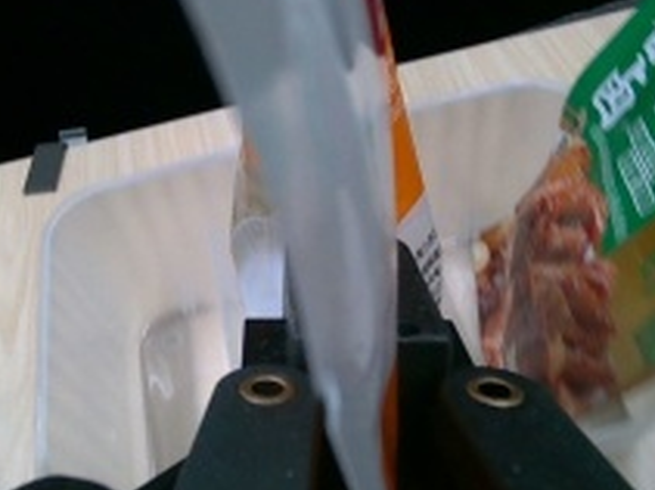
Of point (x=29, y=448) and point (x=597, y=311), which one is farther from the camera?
point (x=29, y=448)
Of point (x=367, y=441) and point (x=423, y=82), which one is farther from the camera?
point (x=423, y=82)
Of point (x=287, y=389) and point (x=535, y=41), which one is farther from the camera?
point (x=535, y=41)
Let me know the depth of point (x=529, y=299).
~10.6 inches
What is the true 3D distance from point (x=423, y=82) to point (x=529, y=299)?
~8.6 inches
